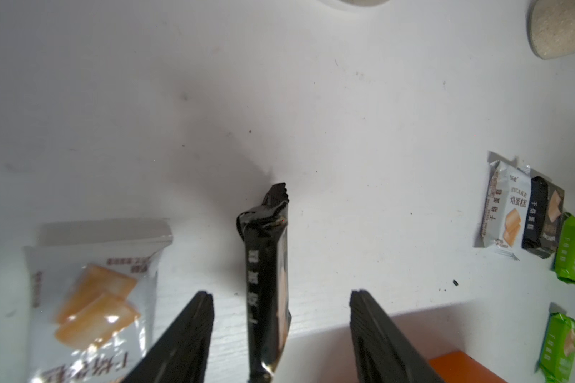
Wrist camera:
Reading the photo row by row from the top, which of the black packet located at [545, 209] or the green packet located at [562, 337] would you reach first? the black packet
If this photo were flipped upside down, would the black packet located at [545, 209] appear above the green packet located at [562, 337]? no
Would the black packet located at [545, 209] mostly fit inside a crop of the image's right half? yes
